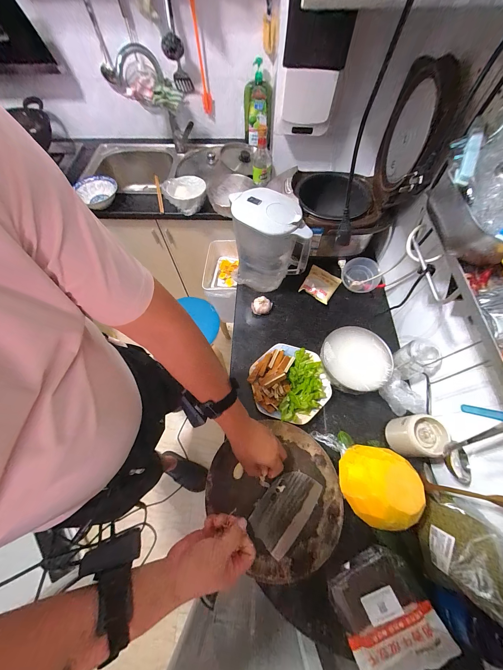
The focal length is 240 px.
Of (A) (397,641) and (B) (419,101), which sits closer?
(A) (397,641)

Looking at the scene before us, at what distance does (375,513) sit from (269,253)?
59.1 centimetres

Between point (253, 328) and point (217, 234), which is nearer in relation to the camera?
point (253, 328)

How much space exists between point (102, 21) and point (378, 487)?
1.663 meters

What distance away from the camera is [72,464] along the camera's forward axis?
274 millimetres

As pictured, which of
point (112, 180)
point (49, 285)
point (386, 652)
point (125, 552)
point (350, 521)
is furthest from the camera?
point (112, 180)

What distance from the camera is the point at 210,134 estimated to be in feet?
3.698

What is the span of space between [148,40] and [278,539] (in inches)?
62.61

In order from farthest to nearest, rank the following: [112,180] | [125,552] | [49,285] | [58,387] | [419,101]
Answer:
[112,180]
[419,101]
[125,552]
[58,387]
[49,285]

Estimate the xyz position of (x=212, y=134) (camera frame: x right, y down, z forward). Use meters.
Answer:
(-0.186, -0.960, 1.125)

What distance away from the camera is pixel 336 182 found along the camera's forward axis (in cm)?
77.7

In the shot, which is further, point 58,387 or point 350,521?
point 350,521

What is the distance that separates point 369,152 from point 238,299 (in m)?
0.867

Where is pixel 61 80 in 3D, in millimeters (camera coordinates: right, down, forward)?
(-814, -1092, 1008)

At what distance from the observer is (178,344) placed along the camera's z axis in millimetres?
364

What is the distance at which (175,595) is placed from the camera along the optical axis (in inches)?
12.03

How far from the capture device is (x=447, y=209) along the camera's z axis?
12.85 inches

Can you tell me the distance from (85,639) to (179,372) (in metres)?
0.305

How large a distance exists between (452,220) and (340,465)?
0.477 m

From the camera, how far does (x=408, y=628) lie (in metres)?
0.412

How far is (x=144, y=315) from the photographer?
336mm

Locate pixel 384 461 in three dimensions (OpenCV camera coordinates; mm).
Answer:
(249, 237, 440)

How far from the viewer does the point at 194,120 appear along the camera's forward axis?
1097mm
